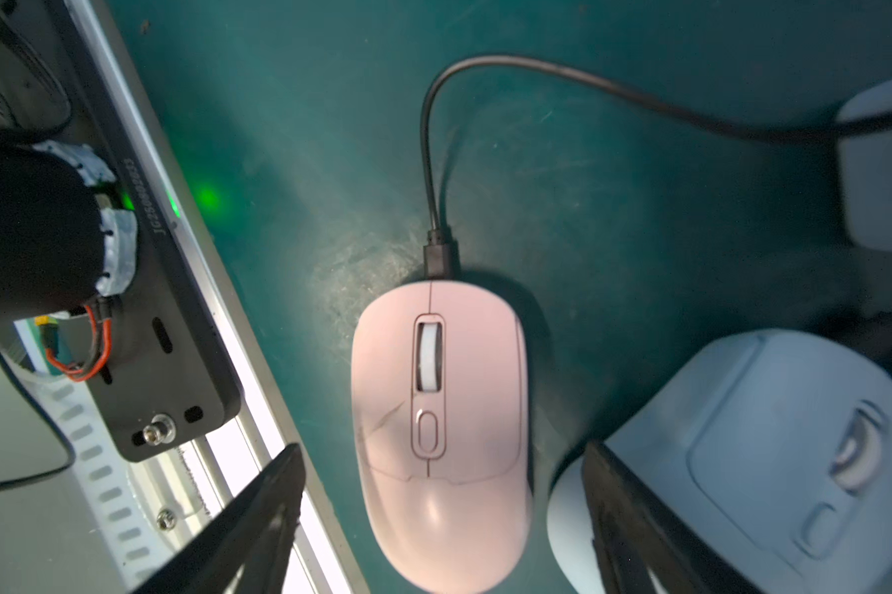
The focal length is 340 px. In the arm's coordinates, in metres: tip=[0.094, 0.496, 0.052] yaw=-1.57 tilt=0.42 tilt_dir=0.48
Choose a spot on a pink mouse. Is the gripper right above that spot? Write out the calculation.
Pink mouse: pixel (441, 436)
Spot straight below the gripper: (438, 468)
Gap right in the image ≈ 0.001 m
Gap up in the image ≈ 0.008 m
Image right, in the arm's axes = (cos(yaw), sin(yaw)) = (cos(-1.57), sin(-1.57)) = (0.001, -1.000)
Image up, in the arm's axes = (-sin(yaw), cos(yaw)) = (1.000, 0.001)
Move = gap right · image right + gap up · image up = 0.001 · (0.001, -1.000) + 0.008 · (1.000, 0.001) = (0.008, -0.001) m
New position = tip + move = (0.094, 0.496) + (0.008, -0.001) = (0.102, 0.495) m
Distance to move = √(0.008² + (-0.001)²) = 0.008 m
Lined up (within 0.02 m)? 0.008 < 0.02, so yes
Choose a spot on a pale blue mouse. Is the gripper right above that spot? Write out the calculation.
Pale blue mouse: pixel (760, 436)
Spot straight below the gripper: (438, 468)
Gap right in the image ≈ 0.085 m
Gap up in the image ≈ 0.014 m
Image right, in the arm's axes = (cos(yaw), sin(yaw)) = (cos(-1.57), sin(-1.57)) = (0.001, -1.000)
Image up, in the arm's axes = (-sin(yaw), cos(yaw)) = (1.000, 0.001)
Move = gap right · image right + gap up · image up = 0.085 · (0.001, -1.000) + 0.014 · (1.000, 0.001) = (0.014, -0.085) m
New position = tip + move = (0.094, 0.496) + (0.014, -0.085) = (0.108, 0.411) m
Distance to move = √(0.014² + (-0.085)²) = 0.086 m
Lined up (within 0.02 m)? 0.086 ≥ 0.02, so no
